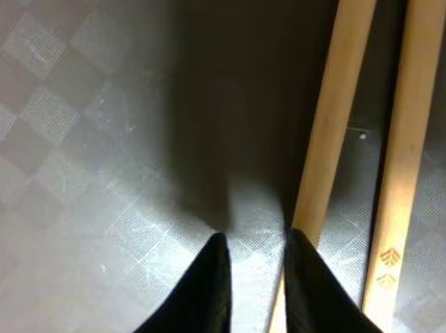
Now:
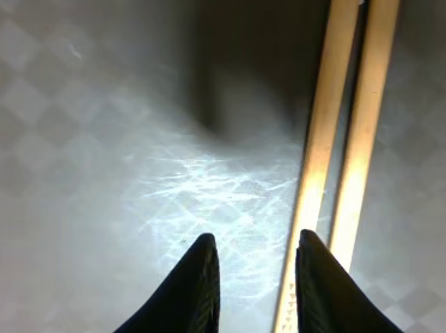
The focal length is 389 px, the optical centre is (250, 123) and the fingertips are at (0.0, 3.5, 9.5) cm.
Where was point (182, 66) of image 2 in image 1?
[167, 70]
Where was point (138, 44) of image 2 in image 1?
[113, 44]
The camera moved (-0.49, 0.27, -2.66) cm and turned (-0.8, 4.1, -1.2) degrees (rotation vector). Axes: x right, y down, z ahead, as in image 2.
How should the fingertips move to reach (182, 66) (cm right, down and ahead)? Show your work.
Same point in image 1: (167, 70)
Lens distortion: small
Corrected for the turn = (167, 70) rotated by (0.8, -4.1, 1.2) degrees = (138, 61)
Disparity in x = 138 - 182 = -44 px
Pixels from centre = 138 - 250 = -112 px
Depth = (focal length * move right - pixels from centre * move ahead) / disparity = (389 * (-0.49) - (-112) * (-2.66)) / (-44) = (-190.61 - 297.92) / (-44) = -488.53 / (-44) = 11.1 cm
Right of the camera = (x - centre x) * depth / focal length = (182 - 250) * 11.1 / 389 = -1.9 cm
Down from the camera = (y - centre y) * depth / focal length = (66 - 123) * 11.1 / 389 = -1.6 cm
Offset = (right, down, depth) - fingertips = (-1.9, -1.6, 11.1) - (0.0, 3.5, 9.5) = (-1.9, -5.1, 1.6) cm
Is that point where the fingertips would close? no
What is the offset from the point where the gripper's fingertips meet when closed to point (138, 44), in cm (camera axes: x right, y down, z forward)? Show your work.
Same point in image 1: (113, 44)
Lens distortion: small
Corrected for the turn = (113, 44) rotated by (0.8, -4.1, 1.2) degrees = (82, 33)
Disparity in x = 82 - 138 = -56 px
Pixels from centre = 82 - 250 = -168 px
Depth = (focal length * move right - pixels from centre * move ahead) / disparity = (389 * (-0.49) - (-168) * (-2.66)) / (-56) = (-190.61 - 446.88) / (-56) = -637.49 / (-56) = 11.4 cm
Right of the camera = (x - centre x) * depth / focal length = (138 - 250) * 11.4 / 389 = -3.3 cm
Down from the camera = (y - centre y) * depth / focal length = (44 - 123) * 11.4 / 389 = -2.3 cm
Offset = (right, down, depth) - fingertips = (-3.3, -2.3, 11.4) - (0.0, 3.5, 9.5) = (-3.3, -5.8, 1.9) cm
Is that point where the fingertips would close? no
